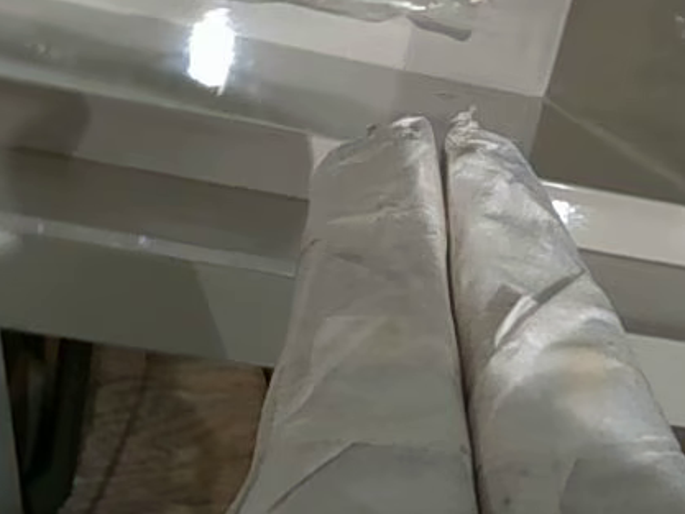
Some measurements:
Prompt: Give the depth of the spot at pixel column 554, row 115 relative to the camera.
Response: 15.1 inches.

Prompt: Which one is deeper in the image, the spot at pixel column 615, row 107 or the spot at pixel column 659, row 278?
Response: The spot at pixel column 615, row 107.

Prompt: what is distance of the spot at pixel column 158, row 20 to the camera
Response: 14.3 inches.

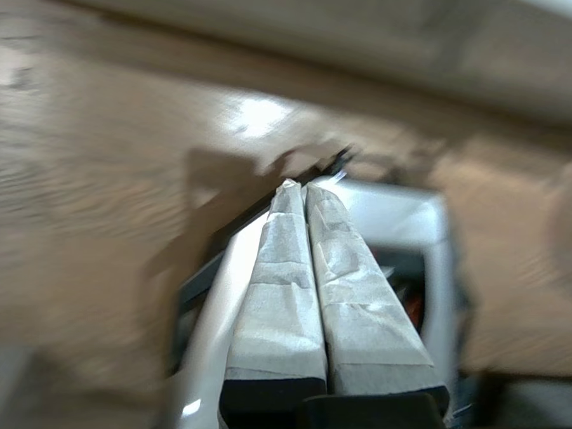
Prompt: Give the depth of the spot at pixel column 518, row 255 relative to the camera.
Response: 45.8 inches.

Prompt: Which one is deeper in the image, the spot at pixel column 530, row 402 or the spot at pixel column 517, row 332?
Response: The spot at pixel column 517, row 332.

Prompt: what is distance of the spot at pixel column 432, row 136 to the camera
Response: 39.3 inches.

